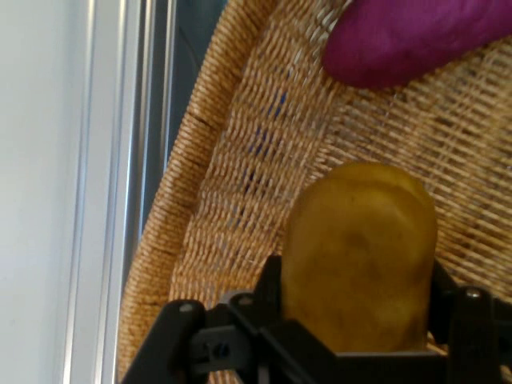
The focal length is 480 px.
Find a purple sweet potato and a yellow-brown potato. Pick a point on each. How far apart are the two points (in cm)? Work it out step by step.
Purple sweet potato: at (385, 43), depth ≈ 21.6 cm
Yellow-brown potato: at (362, 231), depth ≈ 14.6 cm
Difference in the image plane ≈ 8.2 cm
Depth difference = 21.6 − 14.6 = 7.0 cm
Total distance = √(difference in the image plane² + depth difference²) = √(8.2² + 7.0²) = 10.8 cm
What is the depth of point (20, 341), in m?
0.37
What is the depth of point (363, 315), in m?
0.15
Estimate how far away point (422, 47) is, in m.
0.21
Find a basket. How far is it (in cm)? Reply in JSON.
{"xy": [269, 123], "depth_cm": 25.6}
